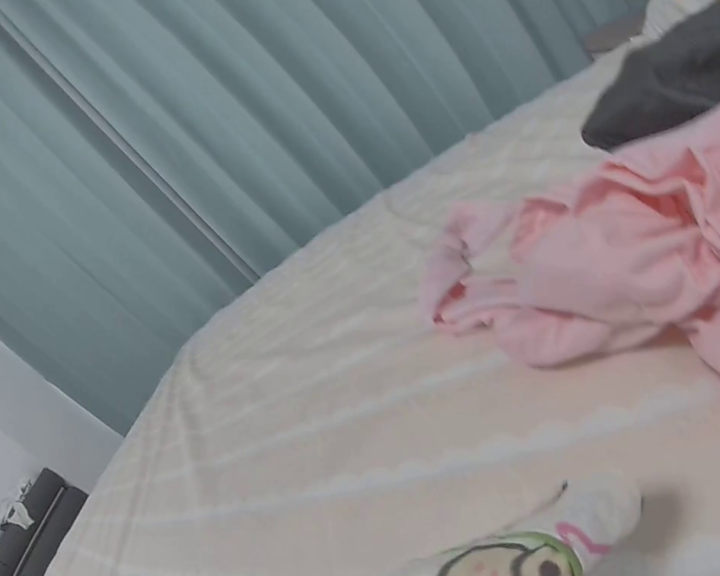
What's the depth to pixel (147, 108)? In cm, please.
About 124 centimetres.
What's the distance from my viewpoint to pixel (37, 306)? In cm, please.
164 centimetres from the camera.
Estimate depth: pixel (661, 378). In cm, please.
I'd estimate 16 centimetres.
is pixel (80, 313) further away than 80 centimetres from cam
yes
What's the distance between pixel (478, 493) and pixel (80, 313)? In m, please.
I'd say 2.01 metres.
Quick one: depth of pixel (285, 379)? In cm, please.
About 48 centimetres.
